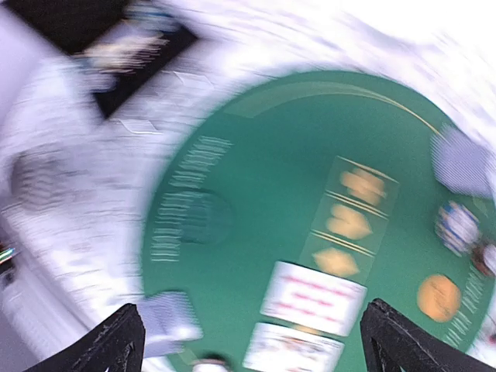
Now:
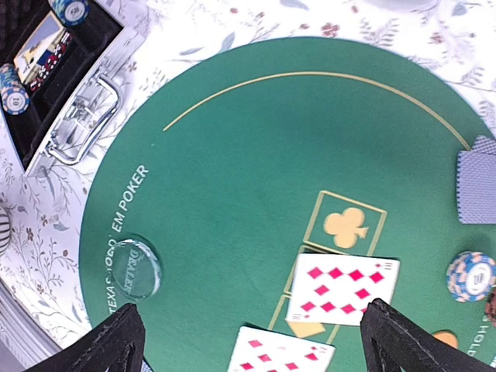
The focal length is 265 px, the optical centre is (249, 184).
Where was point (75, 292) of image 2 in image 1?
[136, 246]
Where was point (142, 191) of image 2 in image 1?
[220, 157]
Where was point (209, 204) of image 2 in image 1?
[273, 165]
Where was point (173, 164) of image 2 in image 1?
[247, 140]
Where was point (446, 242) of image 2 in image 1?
[433, 196]
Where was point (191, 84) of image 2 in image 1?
[260, 90]
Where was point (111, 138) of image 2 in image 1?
[195, 121]
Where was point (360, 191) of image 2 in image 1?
[371, 159]
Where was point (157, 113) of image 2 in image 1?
[236, 107]
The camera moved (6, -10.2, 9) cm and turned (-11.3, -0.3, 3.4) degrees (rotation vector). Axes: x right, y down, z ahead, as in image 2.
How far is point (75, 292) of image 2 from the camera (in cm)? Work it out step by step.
In image 1: (136, 246)
Lens distortion: too large to triangulate
Depth by eye ≈ 24.8 cm
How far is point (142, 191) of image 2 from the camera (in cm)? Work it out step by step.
In image 1: (220, 157)
Lens distortion: too large to triangulate
Depth by eye ≈ 22.7 cm
